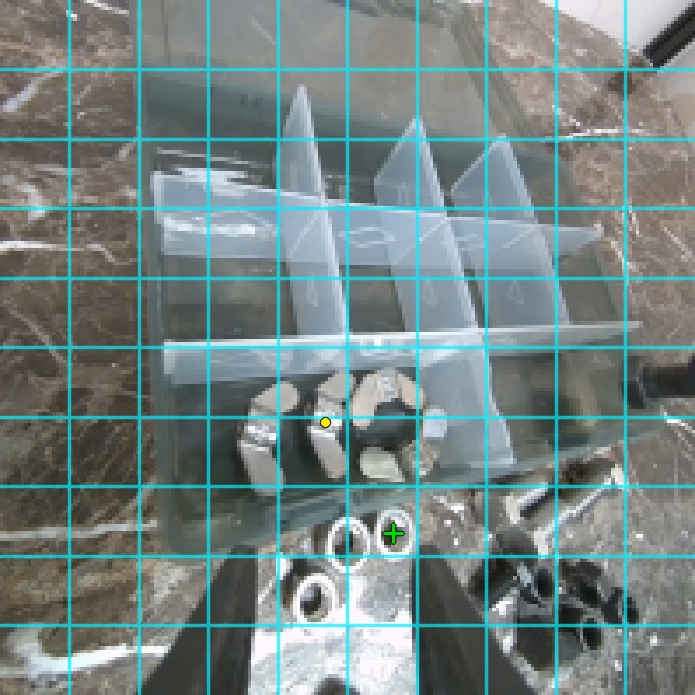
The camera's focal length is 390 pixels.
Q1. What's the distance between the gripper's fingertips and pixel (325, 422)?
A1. 10.1 centimetres.

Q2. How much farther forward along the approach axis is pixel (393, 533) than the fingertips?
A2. 8.2 centimetres.

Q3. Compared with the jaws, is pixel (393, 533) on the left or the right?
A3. Right.

